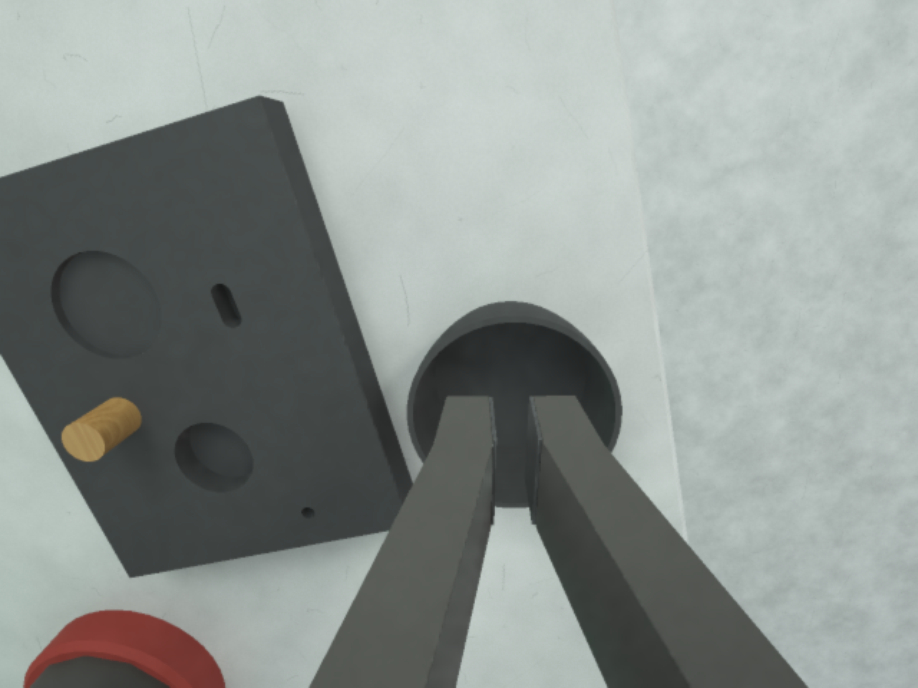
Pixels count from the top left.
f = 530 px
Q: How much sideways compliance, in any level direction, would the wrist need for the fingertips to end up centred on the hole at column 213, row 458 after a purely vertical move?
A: 11.8 centimetres.
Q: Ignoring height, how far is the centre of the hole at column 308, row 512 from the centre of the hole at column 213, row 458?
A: 4.1 centimetres.
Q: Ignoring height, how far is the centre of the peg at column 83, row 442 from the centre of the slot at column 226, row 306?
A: 6.2 centimetres.
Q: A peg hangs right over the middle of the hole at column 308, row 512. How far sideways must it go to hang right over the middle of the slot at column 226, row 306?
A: 8.5 centimetres.
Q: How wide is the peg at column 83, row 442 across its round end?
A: 1.5 centimetres.
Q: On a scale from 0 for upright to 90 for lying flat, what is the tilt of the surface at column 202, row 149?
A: 90°.
